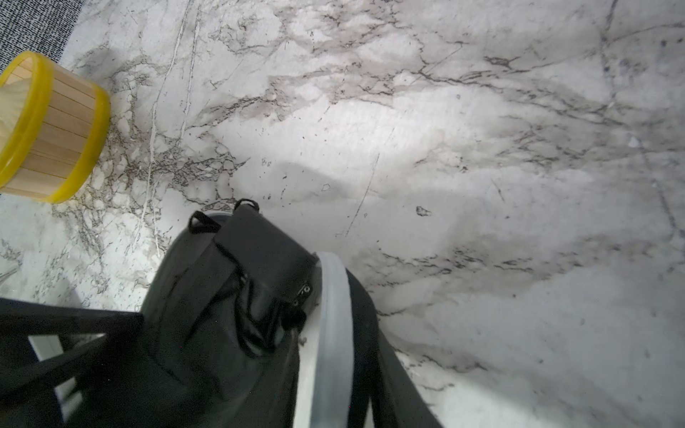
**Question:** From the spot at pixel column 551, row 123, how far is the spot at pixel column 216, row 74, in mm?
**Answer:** 265 millimetres.

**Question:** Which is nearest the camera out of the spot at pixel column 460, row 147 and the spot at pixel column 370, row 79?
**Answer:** The spot at pixel column 460, row 147.

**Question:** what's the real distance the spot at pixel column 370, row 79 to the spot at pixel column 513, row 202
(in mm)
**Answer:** 113 millimetres.

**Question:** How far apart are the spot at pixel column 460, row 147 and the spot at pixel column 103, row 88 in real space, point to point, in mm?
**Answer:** 438 millimetres.

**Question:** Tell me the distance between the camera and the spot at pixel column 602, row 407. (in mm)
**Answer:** 98 millimetres.

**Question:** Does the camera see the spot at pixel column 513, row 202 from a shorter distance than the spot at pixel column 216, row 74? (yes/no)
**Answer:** Yes.

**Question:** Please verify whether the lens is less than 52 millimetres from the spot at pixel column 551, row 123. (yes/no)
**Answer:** No.

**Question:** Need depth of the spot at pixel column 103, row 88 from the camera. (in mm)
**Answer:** 320 millimetres.

